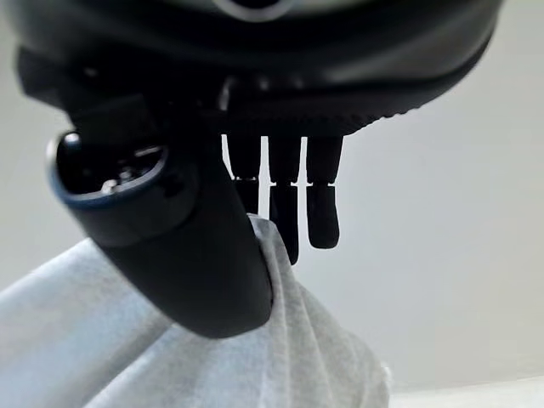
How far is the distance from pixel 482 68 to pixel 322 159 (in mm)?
515

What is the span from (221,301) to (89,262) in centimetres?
6.4

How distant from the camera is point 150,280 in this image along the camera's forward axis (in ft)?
0.22

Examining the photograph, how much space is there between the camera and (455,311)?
0.47 metres

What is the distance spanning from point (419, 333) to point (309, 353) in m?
0.51

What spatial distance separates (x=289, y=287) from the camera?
0.316 feet

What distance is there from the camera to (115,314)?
0.329 feet

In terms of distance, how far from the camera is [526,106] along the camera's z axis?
43.7cm

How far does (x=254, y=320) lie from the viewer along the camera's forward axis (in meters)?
0.09

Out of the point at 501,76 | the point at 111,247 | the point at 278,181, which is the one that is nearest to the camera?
the point at 111,247

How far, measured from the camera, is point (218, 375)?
3.73 inches

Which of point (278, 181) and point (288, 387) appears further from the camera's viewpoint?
point (278, 181)

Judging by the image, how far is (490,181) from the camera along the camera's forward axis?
1.490 ft

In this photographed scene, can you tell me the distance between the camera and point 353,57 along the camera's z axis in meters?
0.05

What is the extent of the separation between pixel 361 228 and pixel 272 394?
436 millimetres

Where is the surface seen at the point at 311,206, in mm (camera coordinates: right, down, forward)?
(21, -3, 134)

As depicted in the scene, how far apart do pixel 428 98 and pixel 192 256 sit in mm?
69

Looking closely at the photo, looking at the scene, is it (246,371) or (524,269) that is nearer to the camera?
(246,371)

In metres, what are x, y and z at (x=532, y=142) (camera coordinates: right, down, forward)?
(0.453, -0.122, 0.440)

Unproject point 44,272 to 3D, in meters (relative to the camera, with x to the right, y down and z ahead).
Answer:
(-0.089, 0.023, 0.100)

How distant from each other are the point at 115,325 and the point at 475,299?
1.906 ft

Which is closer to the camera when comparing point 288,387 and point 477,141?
point 288,387

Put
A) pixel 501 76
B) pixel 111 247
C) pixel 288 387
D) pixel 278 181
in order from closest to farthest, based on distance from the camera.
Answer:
pixel 111 247
pixel 288 387
pixel 278 181
pixel 501 76
